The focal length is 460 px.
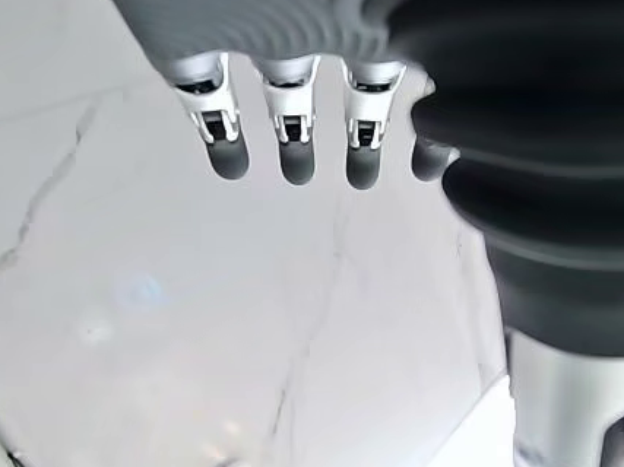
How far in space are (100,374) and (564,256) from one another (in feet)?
2.212

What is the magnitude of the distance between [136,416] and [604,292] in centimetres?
68.5

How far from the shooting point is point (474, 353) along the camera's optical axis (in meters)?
0.971

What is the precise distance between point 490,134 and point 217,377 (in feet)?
2.299

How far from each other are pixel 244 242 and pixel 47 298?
27.6 cm

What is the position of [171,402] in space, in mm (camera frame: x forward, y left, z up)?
(661, 200, -242)

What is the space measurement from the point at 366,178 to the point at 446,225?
85.9 centimetres

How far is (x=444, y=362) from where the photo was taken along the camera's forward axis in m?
0.924

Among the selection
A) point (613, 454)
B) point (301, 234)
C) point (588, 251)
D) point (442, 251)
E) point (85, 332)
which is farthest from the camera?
point (442, 251)

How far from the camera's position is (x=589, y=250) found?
56 mm

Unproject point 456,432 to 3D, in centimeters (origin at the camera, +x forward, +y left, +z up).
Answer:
(90.7, -30.5, -42.3)

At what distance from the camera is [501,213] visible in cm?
6.4

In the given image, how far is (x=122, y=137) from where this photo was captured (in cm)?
70.2

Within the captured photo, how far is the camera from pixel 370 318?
852 mm

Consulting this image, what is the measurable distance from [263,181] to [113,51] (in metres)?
0.278

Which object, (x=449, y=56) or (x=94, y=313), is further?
(x=94, y=313)

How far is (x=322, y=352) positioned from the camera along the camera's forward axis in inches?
31.08

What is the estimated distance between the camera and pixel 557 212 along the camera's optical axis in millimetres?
58

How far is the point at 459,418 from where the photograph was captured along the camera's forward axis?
91.5 cm

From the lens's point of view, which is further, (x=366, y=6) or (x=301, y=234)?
(x=301, y=234)

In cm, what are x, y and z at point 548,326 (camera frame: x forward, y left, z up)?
(6.9, -3.9, -1.5)

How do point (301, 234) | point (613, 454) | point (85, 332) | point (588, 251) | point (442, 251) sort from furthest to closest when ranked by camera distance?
point (442, 251)
point (301, 234)
point (85, 332)
point (613, 454)
point (588, 251)

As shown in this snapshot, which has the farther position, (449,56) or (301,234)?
(301,234)
